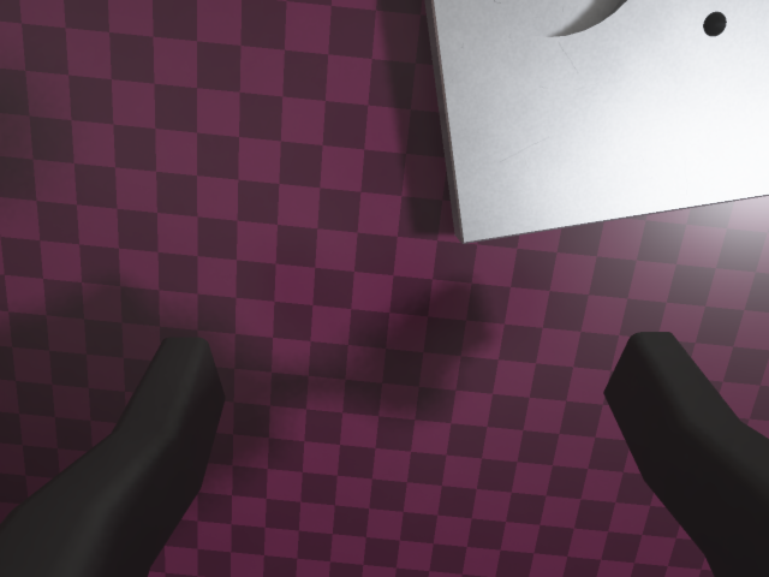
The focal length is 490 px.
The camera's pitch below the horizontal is 75°.
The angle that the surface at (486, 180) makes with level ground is 0°.
